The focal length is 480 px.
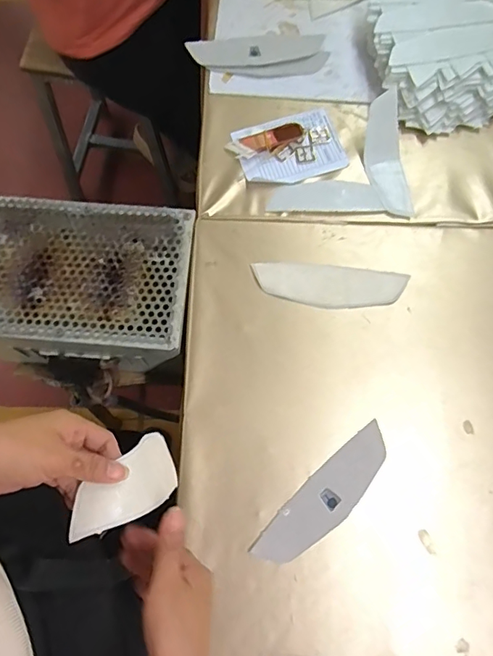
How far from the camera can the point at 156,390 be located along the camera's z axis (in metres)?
1.205

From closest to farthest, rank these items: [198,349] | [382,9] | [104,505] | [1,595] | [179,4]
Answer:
[1,595] → [104,505] → [198,349] → [382,9] → [179,4]

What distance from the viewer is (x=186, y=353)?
1.970 feet

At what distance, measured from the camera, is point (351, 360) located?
603mm

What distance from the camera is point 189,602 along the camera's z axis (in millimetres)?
361

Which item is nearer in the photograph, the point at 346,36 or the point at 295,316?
the point at 295,316

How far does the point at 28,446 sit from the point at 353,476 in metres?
0.364

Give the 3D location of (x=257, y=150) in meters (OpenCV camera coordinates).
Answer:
(0.016, -0.249, 0.678)

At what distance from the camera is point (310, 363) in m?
0.602

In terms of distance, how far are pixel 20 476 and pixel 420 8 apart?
0.785m

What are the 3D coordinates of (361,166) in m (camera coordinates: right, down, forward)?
(0.161, -0.227, 0.678)

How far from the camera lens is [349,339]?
2.005ft

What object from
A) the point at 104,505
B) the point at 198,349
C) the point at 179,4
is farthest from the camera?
the point at 179,4

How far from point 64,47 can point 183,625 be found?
0.953 metres

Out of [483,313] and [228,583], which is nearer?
[228,583]

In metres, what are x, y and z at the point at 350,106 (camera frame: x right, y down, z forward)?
(0.153, -0.325, 0.707)

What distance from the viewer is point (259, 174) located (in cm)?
67.5

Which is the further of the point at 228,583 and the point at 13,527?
the point at 228,583

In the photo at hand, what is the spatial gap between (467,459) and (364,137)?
444mm

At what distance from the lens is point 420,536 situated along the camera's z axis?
21.44 inches

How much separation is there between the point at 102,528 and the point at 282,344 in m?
0.312

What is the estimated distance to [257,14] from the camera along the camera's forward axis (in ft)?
2.472

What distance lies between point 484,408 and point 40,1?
3.053ft
